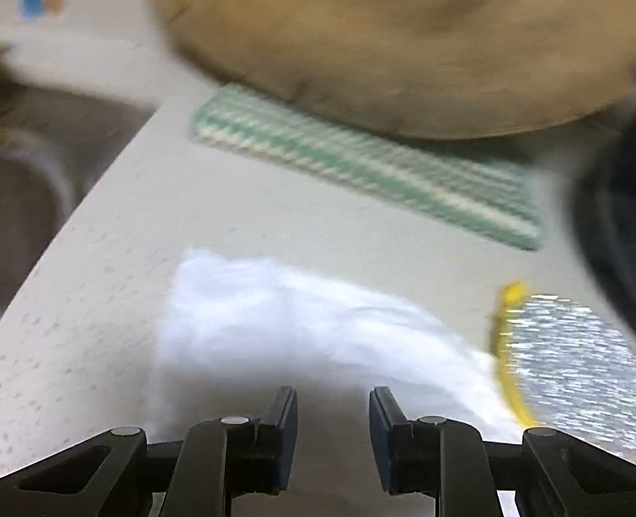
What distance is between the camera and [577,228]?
340 millimetres

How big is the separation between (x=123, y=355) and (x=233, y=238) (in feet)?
0.275

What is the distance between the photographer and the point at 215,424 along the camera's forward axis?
100 millimetres

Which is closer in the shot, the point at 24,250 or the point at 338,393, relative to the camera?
the point at 338,393

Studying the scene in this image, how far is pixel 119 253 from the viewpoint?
0.723 ft

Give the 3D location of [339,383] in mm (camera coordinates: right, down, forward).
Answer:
(9, 51, 199)

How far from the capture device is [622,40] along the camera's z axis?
10.00 inches

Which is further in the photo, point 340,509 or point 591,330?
point 591,330

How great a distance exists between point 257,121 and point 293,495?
8.70 inches

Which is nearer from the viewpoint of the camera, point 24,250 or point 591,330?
point 591,330

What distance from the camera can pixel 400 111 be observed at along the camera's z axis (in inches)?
12.12

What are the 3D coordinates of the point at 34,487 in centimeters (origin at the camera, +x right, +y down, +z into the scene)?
(-4.9, 3.8, 6.8)

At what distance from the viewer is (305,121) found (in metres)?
0.313

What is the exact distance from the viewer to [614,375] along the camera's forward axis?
0.226 metres

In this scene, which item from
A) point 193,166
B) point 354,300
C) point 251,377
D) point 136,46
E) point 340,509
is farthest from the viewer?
point 136,46

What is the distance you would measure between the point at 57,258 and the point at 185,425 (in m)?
0.101

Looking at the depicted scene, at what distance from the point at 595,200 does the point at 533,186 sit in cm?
7.1

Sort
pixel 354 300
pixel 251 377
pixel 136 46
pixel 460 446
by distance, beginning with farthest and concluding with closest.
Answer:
pixel 136 46
pixel 354 300
pixel 251 377
pixel 460 446

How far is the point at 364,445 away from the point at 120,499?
0.409 ft

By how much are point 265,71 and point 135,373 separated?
21.8cm

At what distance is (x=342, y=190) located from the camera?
11.48 inches

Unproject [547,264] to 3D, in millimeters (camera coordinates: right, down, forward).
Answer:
(147, 3, 297)

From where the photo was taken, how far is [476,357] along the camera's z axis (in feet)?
0.720
